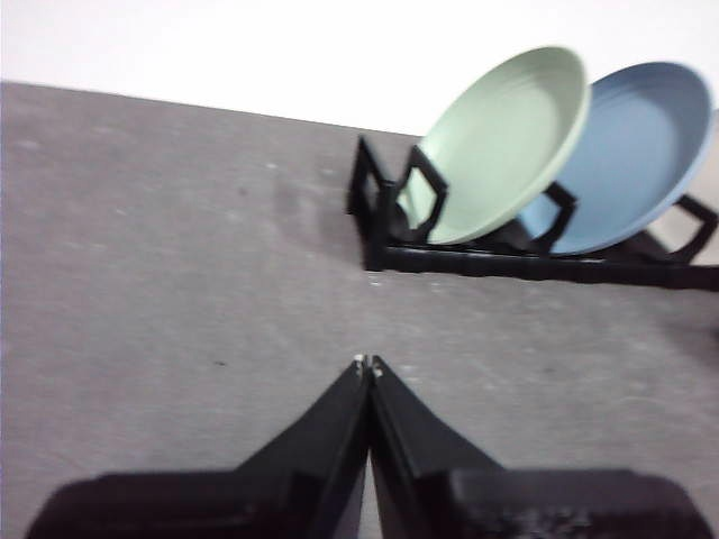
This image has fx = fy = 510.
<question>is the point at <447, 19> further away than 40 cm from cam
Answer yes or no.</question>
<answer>yes</answer>
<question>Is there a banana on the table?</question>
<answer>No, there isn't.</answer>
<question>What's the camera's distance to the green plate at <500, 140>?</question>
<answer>approximately 47.8 cm</answer>
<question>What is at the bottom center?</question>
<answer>It is the gripper, with its dark fingers meeting at a point.</answer>
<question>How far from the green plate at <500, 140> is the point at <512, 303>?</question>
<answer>approximately 15.8 cm</answer>
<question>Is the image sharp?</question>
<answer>No, the image looks somewhat soft and grainy.</answer>
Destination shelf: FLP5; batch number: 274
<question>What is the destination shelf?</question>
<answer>The destination shelf is FLP5.</answer>
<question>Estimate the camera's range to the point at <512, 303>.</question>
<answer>approximately 42.5 cm</answer>
